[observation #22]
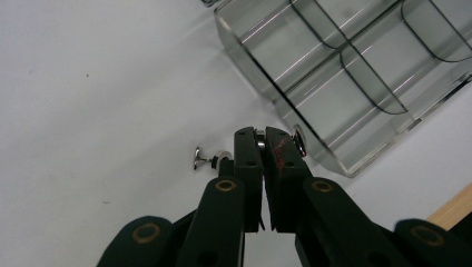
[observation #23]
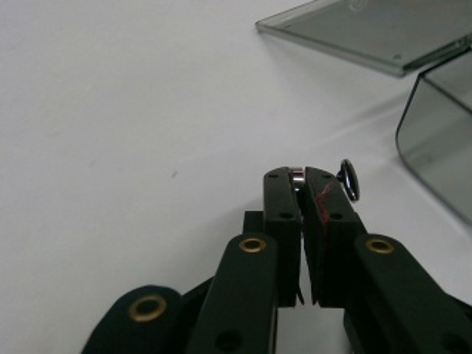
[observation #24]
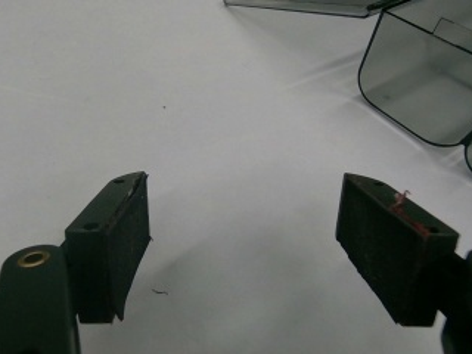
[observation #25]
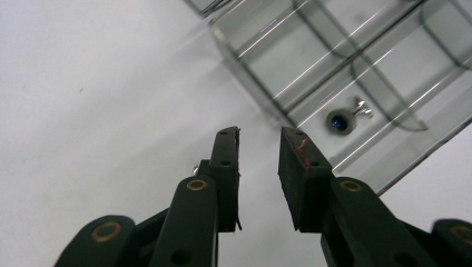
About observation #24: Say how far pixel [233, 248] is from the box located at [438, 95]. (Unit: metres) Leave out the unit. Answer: 0.131
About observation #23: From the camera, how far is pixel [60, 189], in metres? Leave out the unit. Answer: 0.157
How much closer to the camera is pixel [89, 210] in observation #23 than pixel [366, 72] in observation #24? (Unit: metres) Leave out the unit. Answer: 0.023
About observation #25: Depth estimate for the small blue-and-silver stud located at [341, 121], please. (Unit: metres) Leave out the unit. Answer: 0.156
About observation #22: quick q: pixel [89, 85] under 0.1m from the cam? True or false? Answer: False
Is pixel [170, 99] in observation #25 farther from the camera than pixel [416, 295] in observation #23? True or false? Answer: True
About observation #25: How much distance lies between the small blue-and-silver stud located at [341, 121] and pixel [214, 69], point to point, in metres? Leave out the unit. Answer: 0.092
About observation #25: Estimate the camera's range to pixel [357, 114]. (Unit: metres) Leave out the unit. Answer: 0.162
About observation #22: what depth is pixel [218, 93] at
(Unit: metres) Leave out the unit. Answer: 0.179
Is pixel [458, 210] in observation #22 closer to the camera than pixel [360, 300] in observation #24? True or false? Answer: False
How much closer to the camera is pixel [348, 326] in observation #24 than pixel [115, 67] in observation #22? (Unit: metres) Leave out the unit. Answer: 0.072
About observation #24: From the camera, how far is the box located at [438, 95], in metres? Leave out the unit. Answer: 0.167
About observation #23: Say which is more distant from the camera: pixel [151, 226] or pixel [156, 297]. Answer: pixel [151, 226]
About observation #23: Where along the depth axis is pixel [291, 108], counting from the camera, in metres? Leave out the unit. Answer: 0.171
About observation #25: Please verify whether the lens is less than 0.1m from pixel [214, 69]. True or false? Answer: False
